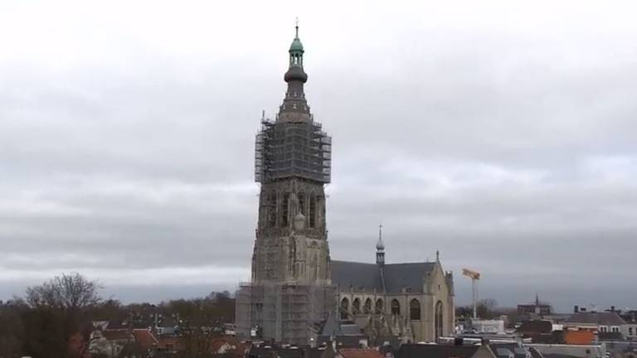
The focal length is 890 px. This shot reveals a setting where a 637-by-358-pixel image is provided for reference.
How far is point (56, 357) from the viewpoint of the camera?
63.0 meters

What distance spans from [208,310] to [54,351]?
16587 mm

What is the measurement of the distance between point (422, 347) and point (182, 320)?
63.5ft

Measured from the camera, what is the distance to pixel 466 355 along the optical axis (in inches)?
2344

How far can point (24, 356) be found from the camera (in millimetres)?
63000

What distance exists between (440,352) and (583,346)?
79.0 feet

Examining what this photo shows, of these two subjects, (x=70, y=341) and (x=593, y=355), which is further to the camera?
(x=593, y=355)

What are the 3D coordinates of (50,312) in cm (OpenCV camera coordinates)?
(-1938, 961, 6438)

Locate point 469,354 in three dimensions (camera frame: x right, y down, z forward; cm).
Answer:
(1015, 1176, 5975)

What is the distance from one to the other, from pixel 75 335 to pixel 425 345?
25012 mm

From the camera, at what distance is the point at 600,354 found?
2992 inches

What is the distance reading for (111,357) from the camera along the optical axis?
7419 centimetres

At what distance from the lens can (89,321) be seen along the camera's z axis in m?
75.4

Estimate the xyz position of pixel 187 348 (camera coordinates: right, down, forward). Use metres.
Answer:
(-9.42, 12.24, 64.31)

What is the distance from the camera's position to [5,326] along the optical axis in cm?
7831

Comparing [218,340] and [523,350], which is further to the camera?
[218,340]

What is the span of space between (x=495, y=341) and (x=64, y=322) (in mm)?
31321

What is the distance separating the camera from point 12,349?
226 feet

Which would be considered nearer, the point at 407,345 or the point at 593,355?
the point at 407,345

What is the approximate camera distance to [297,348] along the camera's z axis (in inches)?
3034

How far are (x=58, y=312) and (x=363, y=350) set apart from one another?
22.6 metres
